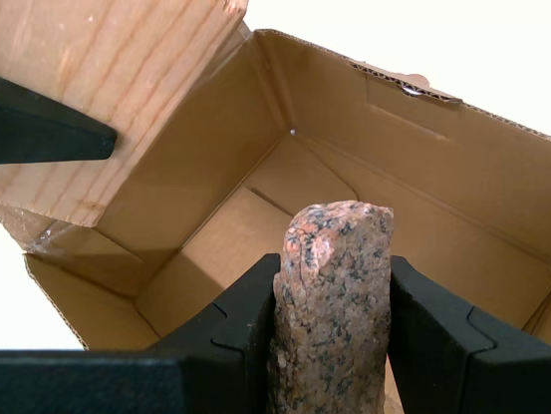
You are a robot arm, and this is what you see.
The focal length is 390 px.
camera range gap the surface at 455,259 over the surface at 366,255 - 17 cm
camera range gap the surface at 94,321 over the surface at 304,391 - 14 cm
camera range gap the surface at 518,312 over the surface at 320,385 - 15 cm
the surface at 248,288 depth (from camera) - 8 cm
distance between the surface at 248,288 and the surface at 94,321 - 17 cm
